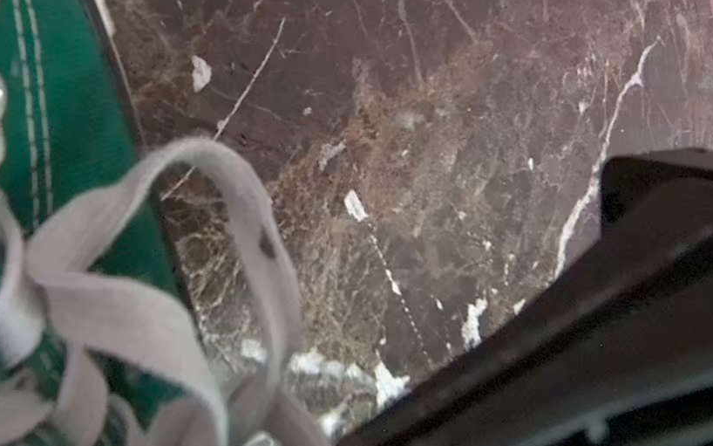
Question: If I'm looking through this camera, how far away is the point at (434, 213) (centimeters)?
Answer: It's about 22.7 cm away.

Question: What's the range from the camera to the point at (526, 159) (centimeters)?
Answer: About 28.3 cm.

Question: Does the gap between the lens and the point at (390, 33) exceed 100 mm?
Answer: Yes.

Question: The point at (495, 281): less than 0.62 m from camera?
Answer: Yes.

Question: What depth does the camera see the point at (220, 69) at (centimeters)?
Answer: Its depth is about 15.3 cm.

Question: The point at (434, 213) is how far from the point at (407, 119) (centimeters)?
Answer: Close to 3.5 cm.

